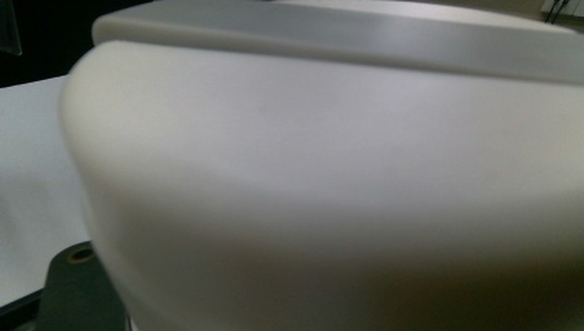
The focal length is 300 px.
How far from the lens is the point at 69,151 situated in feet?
0.73

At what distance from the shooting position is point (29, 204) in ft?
0.59

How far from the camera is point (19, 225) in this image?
16.7cm

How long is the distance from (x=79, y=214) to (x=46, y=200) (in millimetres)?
29

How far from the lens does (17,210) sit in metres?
0.18

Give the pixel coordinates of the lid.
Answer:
(331, 171)

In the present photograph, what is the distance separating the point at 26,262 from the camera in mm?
148

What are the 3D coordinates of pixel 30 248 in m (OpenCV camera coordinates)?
(-0.135, 0.043, 0.154)

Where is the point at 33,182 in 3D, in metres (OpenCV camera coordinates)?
(-0.170, 0.011, 0.196)

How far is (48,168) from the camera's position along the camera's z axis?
207mm

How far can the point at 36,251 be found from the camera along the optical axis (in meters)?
0.15

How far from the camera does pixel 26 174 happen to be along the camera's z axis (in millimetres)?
202
